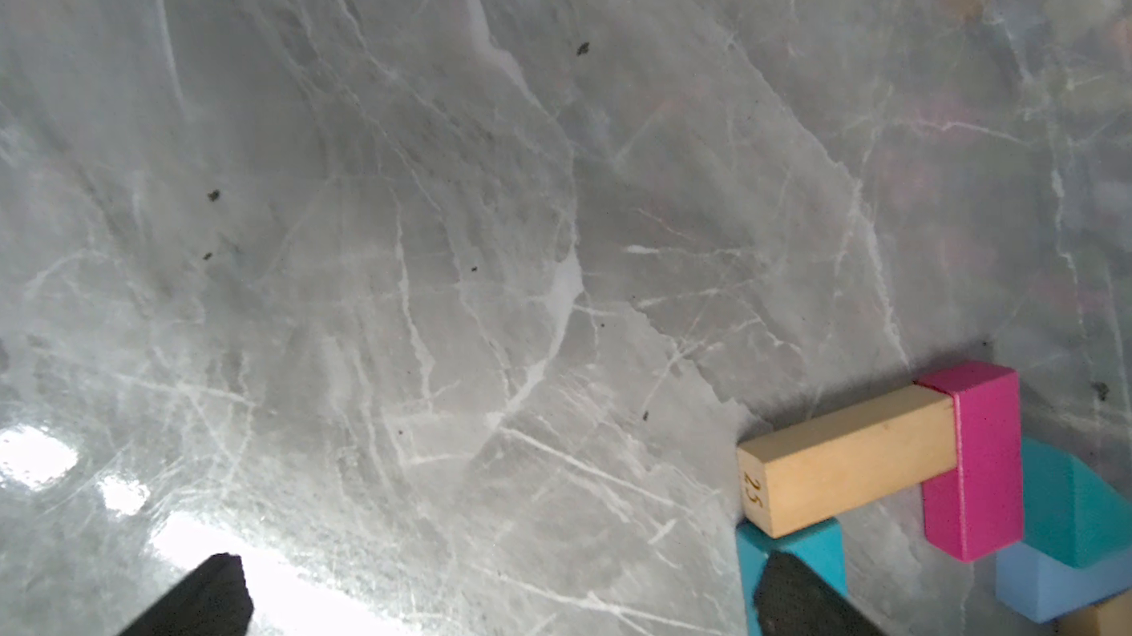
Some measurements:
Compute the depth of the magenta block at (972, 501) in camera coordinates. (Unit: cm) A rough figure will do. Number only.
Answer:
19
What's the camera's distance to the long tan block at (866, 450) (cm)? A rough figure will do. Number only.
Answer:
18
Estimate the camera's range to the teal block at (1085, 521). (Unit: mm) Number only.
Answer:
182
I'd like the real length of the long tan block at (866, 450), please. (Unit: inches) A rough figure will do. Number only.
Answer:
3
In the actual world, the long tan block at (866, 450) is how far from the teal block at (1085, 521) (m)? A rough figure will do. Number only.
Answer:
0.08
